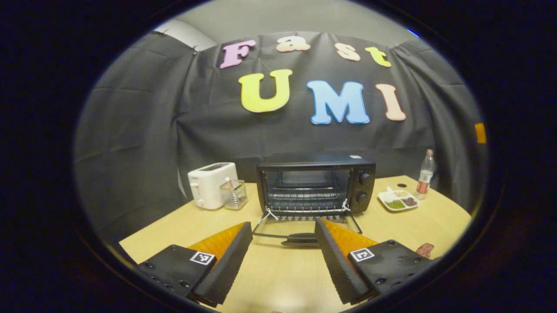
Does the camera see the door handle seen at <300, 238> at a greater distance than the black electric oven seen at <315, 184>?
Nope.
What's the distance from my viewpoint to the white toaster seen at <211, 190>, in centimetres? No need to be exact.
~48cm.
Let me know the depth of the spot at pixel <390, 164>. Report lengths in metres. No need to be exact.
~0.67m.
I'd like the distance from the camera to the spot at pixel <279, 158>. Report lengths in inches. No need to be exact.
~21in.
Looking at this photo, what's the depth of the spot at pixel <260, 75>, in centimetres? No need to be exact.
~76cm.
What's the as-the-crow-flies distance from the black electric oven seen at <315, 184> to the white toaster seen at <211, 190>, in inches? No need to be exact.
~17in.
